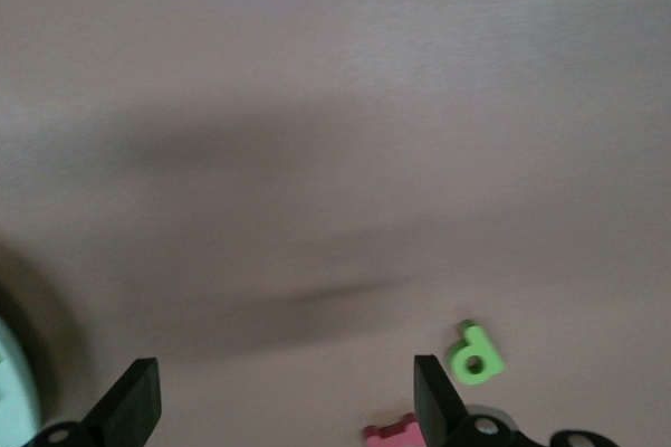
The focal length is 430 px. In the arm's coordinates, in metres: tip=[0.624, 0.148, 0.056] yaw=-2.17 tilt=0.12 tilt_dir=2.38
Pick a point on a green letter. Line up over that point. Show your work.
Green letter: at (473, 353)
Where the gripper would land: (296, 294)
Error right in the picture ≈ 0.093 m
Error up in the picture ≈ -0.032 m
Picture right, in the arm's axes = (cos(yaw), sin(yaw)) = (cos(-2.17), sin(-2.17)) = (-0.564, -0.826)
Picture up, in the arm's axes = (-sin(yaw), cos(yaw)) = (0.826, -0.564)
Move = error right × picture right + error up × picture up = 0.093 × (-0.564, -0.826) + (-0.032) × (0.826, -0.564) = (-0.079, -0.059) m
New position = tip + move = (0.624, 0.148) + (-0.079, -0.059) = (0.545, 0.089) m
Length of the move = √((-0.079)² + (-0.059)²) = 0.099 m
Already lined up (within 0.02 m)? 0.099 ≥ 0.02, so no
